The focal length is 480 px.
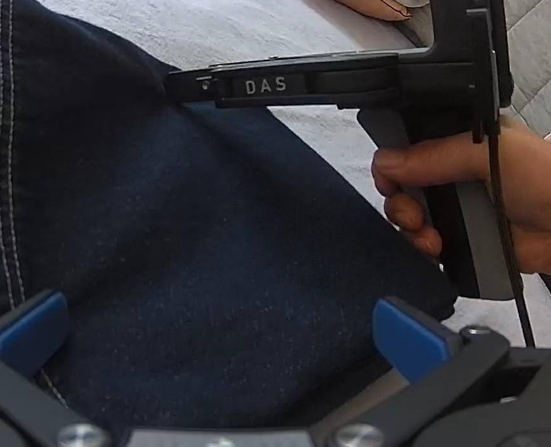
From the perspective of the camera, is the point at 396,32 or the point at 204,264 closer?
the point at 204,264

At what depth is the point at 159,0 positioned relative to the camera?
37.7 centimetres

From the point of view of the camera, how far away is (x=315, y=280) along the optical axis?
0.21 meters

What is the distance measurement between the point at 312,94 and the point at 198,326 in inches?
4.41

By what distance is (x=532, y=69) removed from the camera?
2.724 ft

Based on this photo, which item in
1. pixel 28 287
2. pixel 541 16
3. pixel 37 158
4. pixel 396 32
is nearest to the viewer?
pixel 28 287

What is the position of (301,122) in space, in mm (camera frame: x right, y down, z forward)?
(22, -82, 387)

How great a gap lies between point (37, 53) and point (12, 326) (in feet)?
0.41

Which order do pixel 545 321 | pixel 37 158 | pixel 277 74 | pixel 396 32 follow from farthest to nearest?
pixel 396 32 > pixel 545 321 > pixel 277 74 > pixel 37 158

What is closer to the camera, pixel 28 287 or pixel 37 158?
pixel 28 287

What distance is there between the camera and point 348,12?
2.760 feet

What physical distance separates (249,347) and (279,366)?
0.01 metres

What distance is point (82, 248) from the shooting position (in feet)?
0.54

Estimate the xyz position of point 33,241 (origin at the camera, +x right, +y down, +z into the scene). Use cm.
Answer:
(-8.3, 0.8, 15.0)

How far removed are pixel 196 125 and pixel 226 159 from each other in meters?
0.03

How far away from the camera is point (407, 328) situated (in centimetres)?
12.2

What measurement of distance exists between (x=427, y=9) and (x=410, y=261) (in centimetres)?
90.2

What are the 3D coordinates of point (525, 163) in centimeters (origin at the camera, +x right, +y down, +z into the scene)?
(11.9, -2.6, 20.4)

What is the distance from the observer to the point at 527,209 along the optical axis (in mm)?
213

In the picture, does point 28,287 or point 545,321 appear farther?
point 545,321

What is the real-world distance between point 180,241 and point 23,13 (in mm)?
120

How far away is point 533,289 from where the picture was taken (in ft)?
1.69

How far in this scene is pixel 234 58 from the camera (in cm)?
38.7
